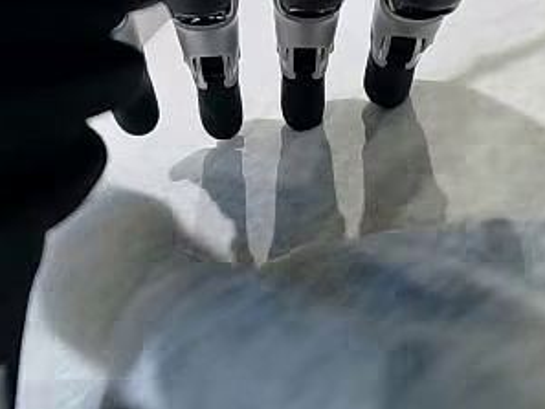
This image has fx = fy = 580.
Compute the depth of the spot at pixel <485, 248> in camera coordinates.
[1] 13.3 centimetres [2] 3.4 centimetres [3] 6.7 centimetres [4] 1.7 centimetres
=> [1] 13.3 centimetres
I need the actual distance from the spot at pixel <133, 204> to the spot at pixel <485, 248>, not the on-screen one.
[1] 18.4 centimetres [2] 52.5 centimetres [3] 31.1 centimetres [4] 10.9 centimetres
=> [4] 10.9 centimetres
Give the depth of the spot at pixel <123, 362> relative to the camera.
[1] 23.8 centimetres [2] 13.5 centimetres
=> [2] 13.5 centimetres
Determine whether the spot at pixel <531, 367> is positioned at a distance of less than 8.9 centimetres from the camera.
[1] Yes [2] No
=> [2] No
